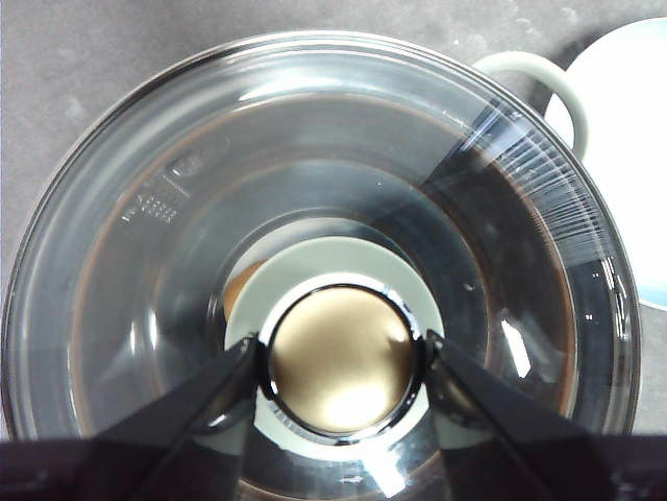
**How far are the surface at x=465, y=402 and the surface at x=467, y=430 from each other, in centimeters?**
Just about 0.5 cm.

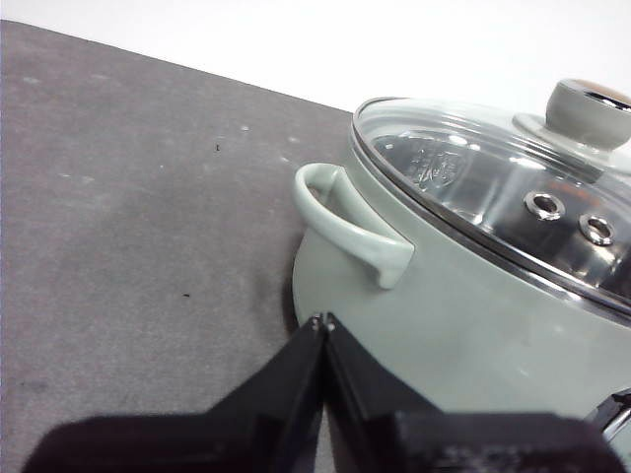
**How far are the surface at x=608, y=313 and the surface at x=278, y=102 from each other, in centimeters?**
Just about 60.0 cm.

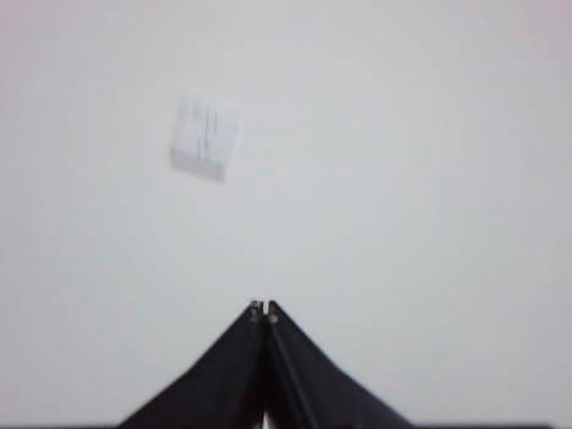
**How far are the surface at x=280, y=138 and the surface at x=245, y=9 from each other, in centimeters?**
Just about 20.4 cm.

